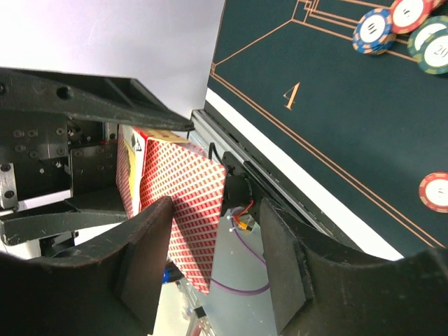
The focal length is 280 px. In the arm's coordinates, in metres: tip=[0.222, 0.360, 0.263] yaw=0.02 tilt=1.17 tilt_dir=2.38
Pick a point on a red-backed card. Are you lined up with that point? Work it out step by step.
Red-backed card: pixel (156, 168)
Going straight down, the gripper lands at: (217, 201)
Gap right in the picture ≈ -0.031 m
Gap up in the picture ≈ 0.016 m
Picture right, in the arm's axes = (cos(yaw), sin(yaw)) = (cos(0.02), sin(0.02)) = (1.000, 0.020)
Picture up, in the arm's axes = (-sin(yaw), cos(yaw)) = (-0.020, 1.000)
Move = gap right × picture right + gap up × picture up = -0.031 × (1.000, 0.020) + 0.016 × (-0.020, 1.000) = (-0.031, 0.015) m
Target = tip + move = (0.222, 0.360) + (-0.031, 0.015) = (0.191, 0.375) m
Distance to move = √((-0.031)² + 0.015²) = 0.034 m
Lined up (within 0.02 m)? 0.034 ≥ 0.02, so no
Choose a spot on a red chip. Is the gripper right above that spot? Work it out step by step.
Red chip: pixel (432, 189)
Going straight down, the gripper lands at: (217, 201)
Gap right in the picture ≈ 0.004 m
Gap up in the picture ≈ -0.023 m (measured in the arm's xy plane; from this camera angle, the point appears above the landing spot)
Picture right, in the arm's axes = (cos(yaw), sin(yaw)) = (cos(0.02), sin(0.02)) = (1.000, 0.020)
Picture up, in the arm's axes = (-sin(yaw), cos(yaw)) = (-0.020, 1.000)
Move = gap right × picture right + gap up × picture up = 0.004 × (1.000, 0.020) + (-0.023) × (-0.020, 1.000) = (0.004, -0.023) m
Target = tip + move = (0.222, 0.360) + (0.004, -0.023) = (0.226, 0.337) m
Distance to move = √(0.004² + (-0.023)²) = 0.023 m
Lined up (within 0.02 m)? 0.023 ≥ 0.02, so no
